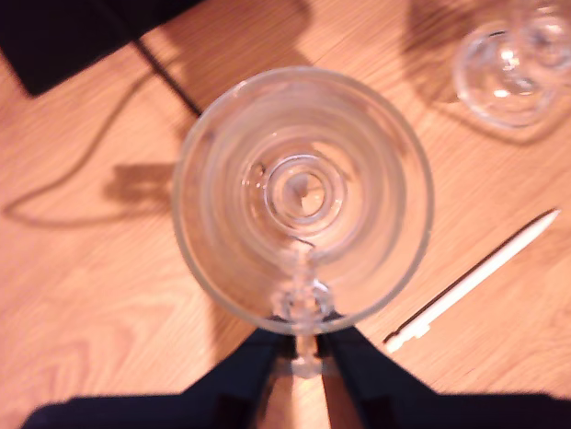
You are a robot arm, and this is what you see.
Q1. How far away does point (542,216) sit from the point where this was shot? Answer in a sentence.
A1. I'd say 286 millimeters.

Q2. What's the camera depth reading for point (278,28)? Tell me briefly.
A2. 286 millimeters, roughly.

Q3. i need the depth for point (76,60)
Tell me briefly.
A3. Close to 279 millimeters.

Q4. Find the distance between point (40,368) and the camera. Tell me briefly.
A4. About 276 millimeters.

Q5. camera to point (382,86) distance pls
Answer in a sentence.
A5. I'd say 286 millimeters.

